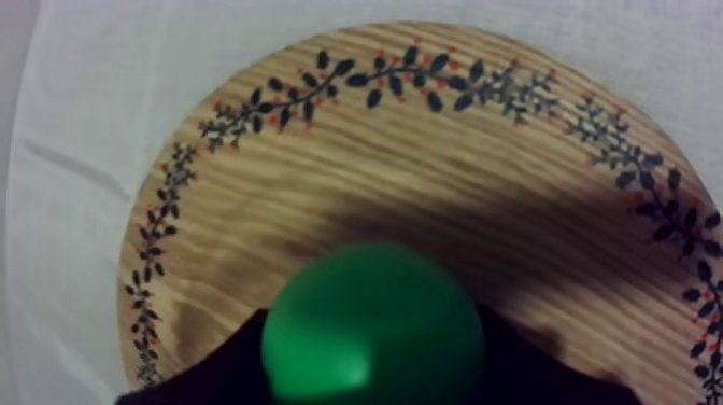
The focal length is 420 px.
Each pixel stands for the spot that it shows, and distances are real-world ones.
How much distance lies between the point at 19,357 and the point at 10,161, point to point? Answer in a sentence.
Going straight from the point at 19,357 to the point at 10,161 covers 19.2 cm.
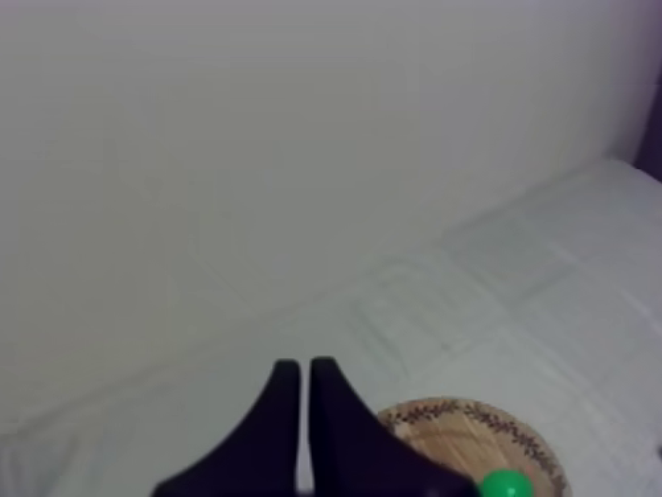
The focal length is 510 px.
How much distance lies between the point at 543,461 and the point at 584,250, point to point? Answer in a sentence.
Going straight from the point at 543,461 to the point at 584,250 covers 44.9 cm.
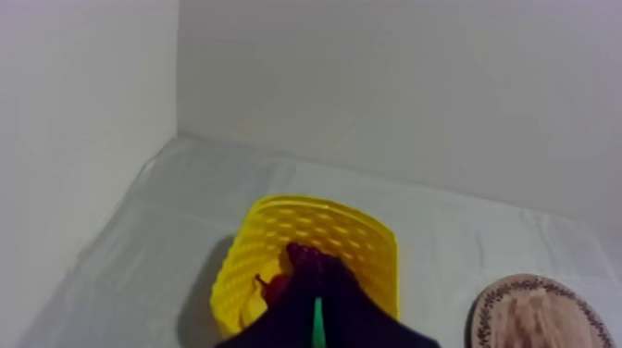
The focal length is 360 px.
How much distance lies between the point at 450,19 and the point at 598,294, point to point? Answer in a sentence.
Going straight from the point at 450,19 to the point at 598,294 covers 59.5 cm.
